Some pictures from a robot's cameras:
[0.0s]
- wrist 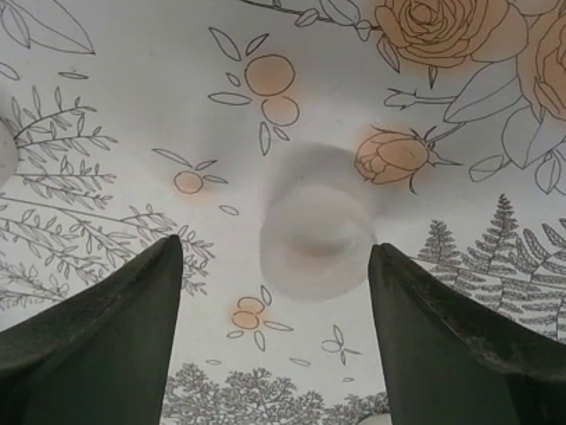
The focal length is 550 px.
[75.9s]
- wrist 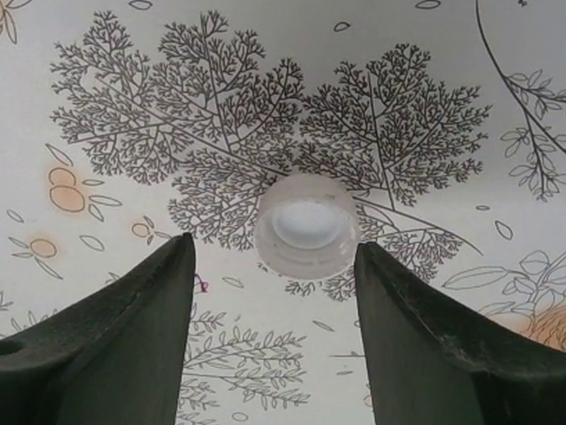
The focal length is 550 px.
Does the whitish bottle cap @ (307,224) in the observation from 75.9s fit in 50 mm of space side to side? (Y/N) Y
